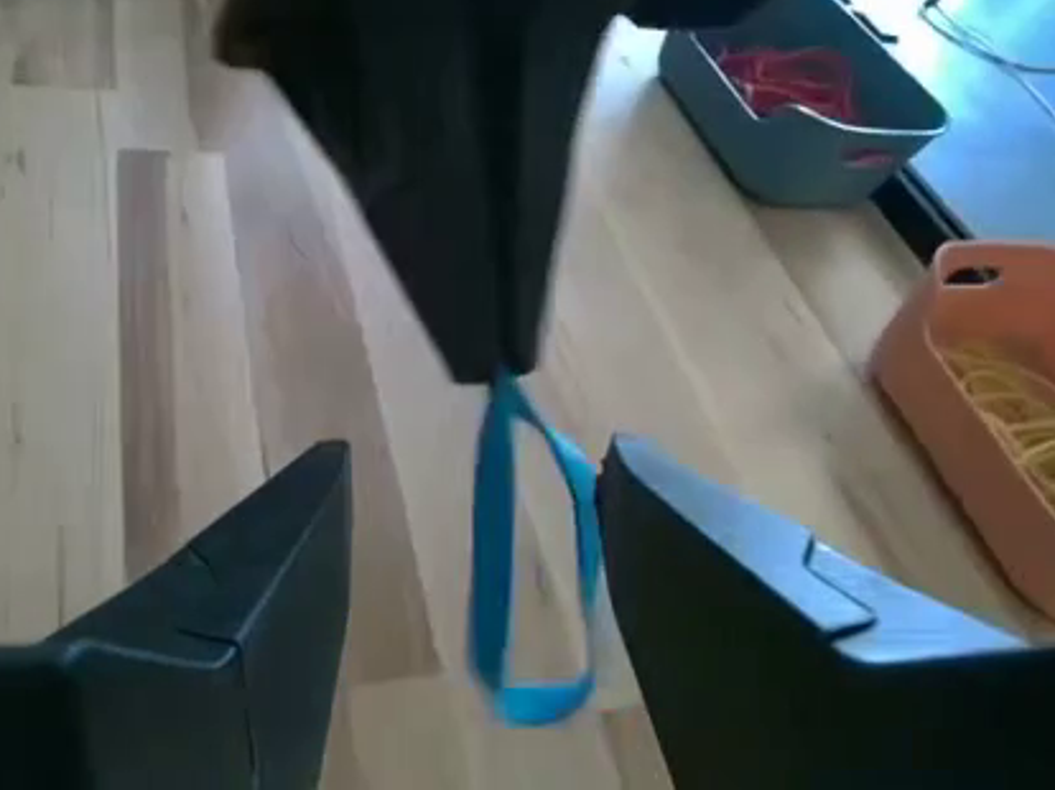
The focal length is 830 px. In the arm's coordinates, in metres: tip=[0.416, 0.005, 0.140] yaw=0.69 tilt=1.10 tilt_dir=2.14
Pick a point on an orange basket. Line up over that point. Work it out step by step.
Orange basket: at (1018, 296)
Where the gripper would land: (324, 768)
Gap right in the picture ≈ 0.297 m
Gap up in the picture ≈ 0.203 m
Picture right, in the arm's axes = (cos(yaw), sin(yaw)) = (cos(0.69), sin(0.69)) = (0.771, 0.637)
Picture up, in the arm's axes = (-sin(yaw), cos(yaw)) = (-0.637, 0.771)
Move = gap right × picture right + gap up × picture up = 0.297 × (0.771, 0.637) + 0.203 × (-0.637, 0.771) = (0.100, 0.346) m
Goal = tip + move = (0.416, 0.005) + (0.100, 0.346) = (0.516, 0.351) m
Distance to move = √(0.100² + 0.346²) = 0.360 m
Lined up before moving (within 0.02 m)? 0.360 ≥ 0.02, so no
